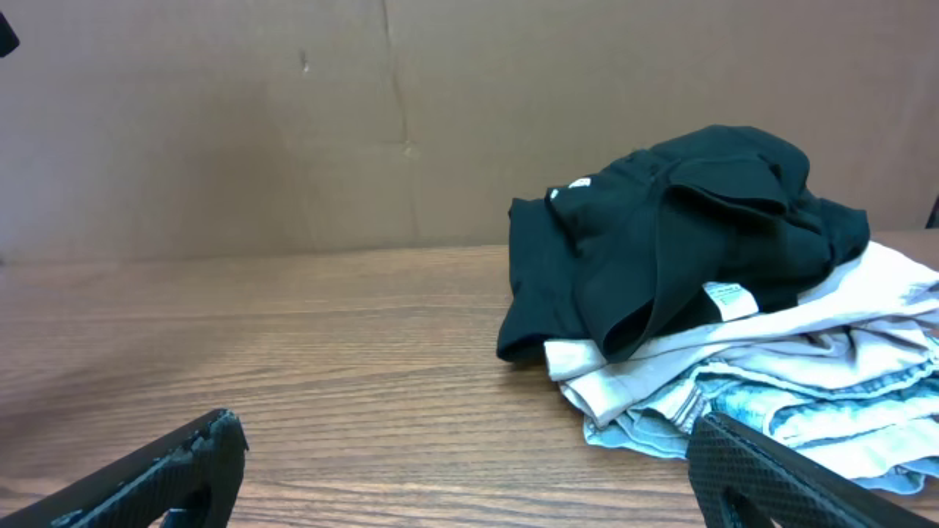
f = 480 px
**How far must I translate sideways so my jaws align with the black cloth seen at (699, 213)? I need it in cm. No need to be exact. Return JSON. Use signs: + is left.**
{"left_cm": -14}

**How far forward until the jaws are level with the black cloth seen at (699, 213)? I need it in cm. No need to be exact. Return JSON.**
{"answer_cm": 21}

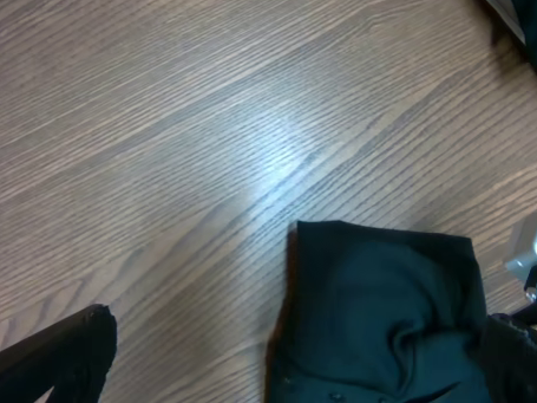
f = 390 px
**How far must I translate sideways so my jaws align with the black cloth seen at (379, 337)? I need it in cm. No need to be exact. Return JSON. Count left as positive.**
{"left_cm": -6}

**How far forward until the jaws are level with the black cloth seen at (379, 337)? I need it in cm. No need to be exact. Return JSON.**
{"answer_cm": 14}

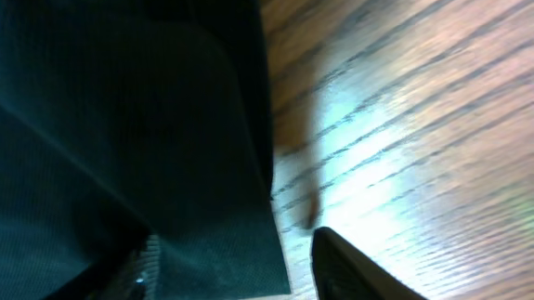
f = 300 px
**How far must I translate sideways so my jaws align with the black cloth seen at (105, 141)? I need it in cm. No need to be exact. Return JSON. Positive means left.**
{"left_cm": 3}

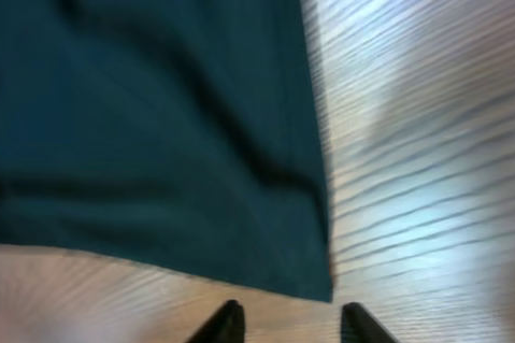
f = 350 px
**How far must I translate sideways so my jaws align with the black cloth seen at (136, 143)? I need it in cm. No need to be exact. Return JSON. Use signs: + is left.**
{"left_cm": 10}

